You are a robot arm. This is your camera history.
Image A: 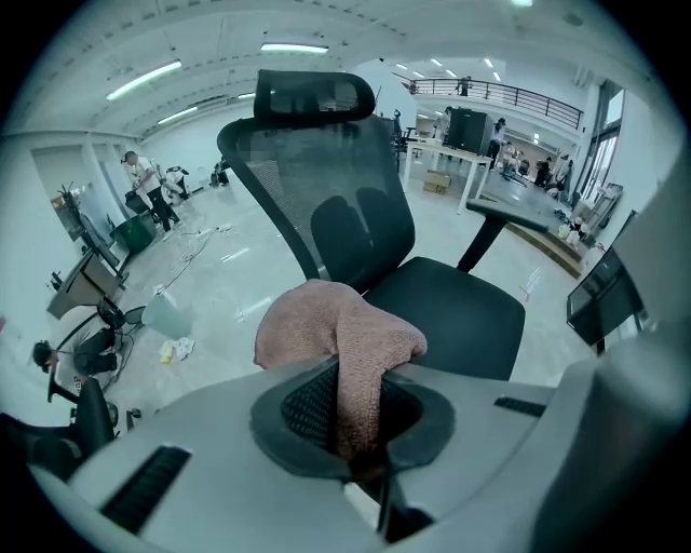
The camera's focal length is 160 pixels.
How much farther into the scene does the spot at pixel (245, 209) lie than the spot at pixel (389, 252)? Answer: 1719 mm
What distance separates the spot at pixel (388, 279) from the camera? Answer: 586 mm
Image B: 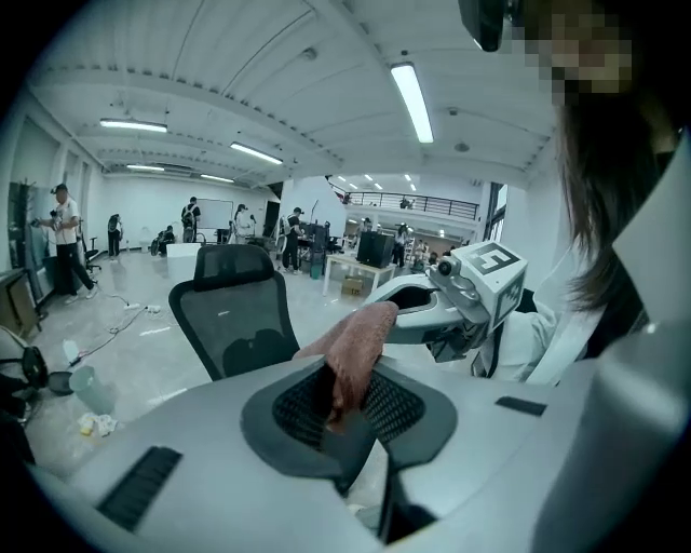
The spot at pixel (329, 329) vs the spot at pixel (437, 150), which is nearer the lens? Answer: the spot at pixel (329, 329)
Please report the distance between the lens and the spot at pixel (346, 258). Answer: 2789 mm
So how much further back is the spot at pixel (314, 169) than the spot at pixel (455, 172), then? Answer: 1411 mm
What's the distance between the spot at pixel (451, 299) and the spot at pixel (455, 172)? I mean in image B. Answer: 3858 mm
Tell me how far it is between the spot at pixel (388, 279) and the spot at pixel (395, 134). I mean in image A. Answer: 4137 mm
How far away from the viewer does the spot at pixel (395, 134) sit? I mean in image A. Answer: 2946 mm
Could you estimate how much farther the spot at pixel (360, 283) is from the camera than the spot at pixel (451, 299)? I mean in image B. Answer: 3073 mm
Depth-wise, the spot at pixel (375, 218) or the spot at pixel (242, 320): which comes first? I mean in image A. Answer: the spot at pixel (375, 218)
